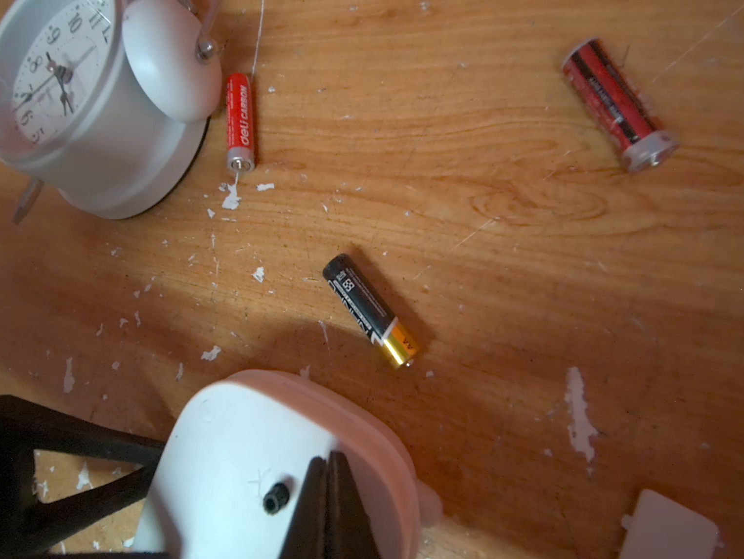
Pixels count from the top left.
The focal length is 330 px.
how long is the red battery seen at (644, 143) actually, not in the image
A. 2.7 cm B. 4.8 cm
B. 4.8 cm
What distance separates the white alarm from the camera?
A. 14.2 cm B. 26.8 cm C. 7.5 cm
A. 14.2 cm
Find the real distance, not the image one, between the red battery seen at (644, 143) and the white alarm seen at (100, 78).
A. 21.0 cm B. 11.0 cm
A. 21.0 cm
